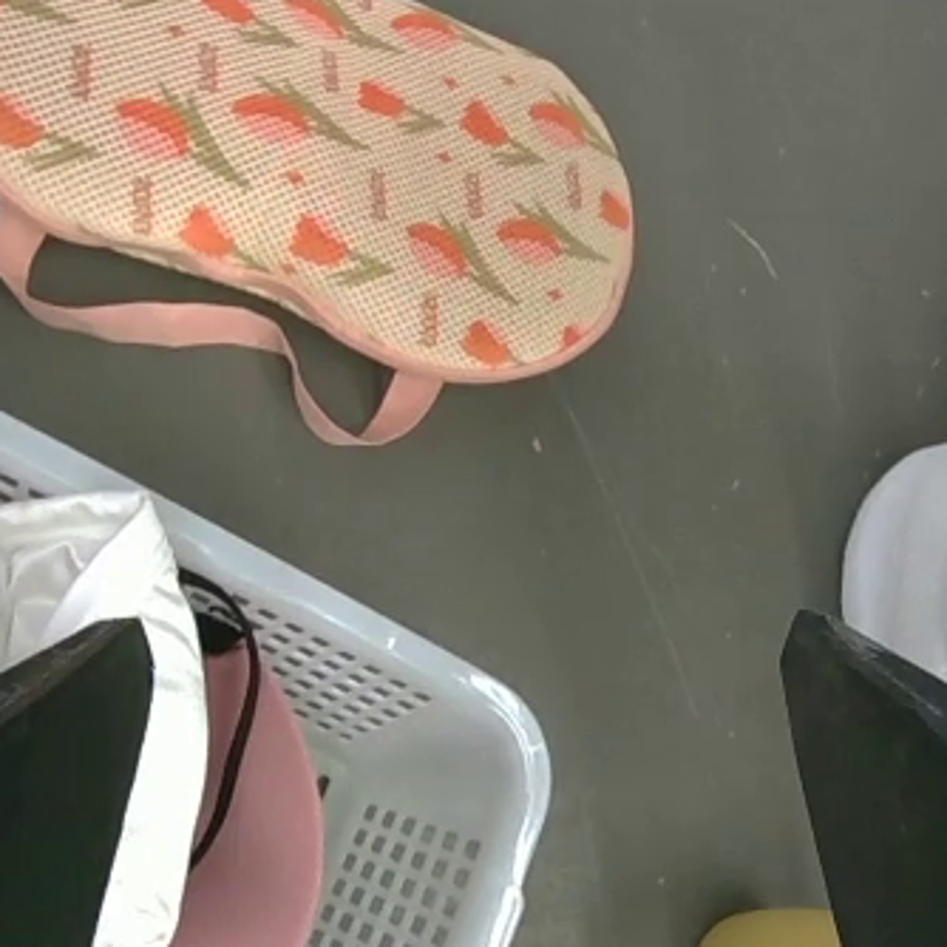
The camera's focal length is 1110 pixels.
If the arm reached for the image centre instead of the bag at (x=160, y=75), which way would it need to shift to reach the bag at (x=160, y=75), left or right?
left
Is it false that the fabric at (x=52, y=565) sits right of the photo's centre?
yes
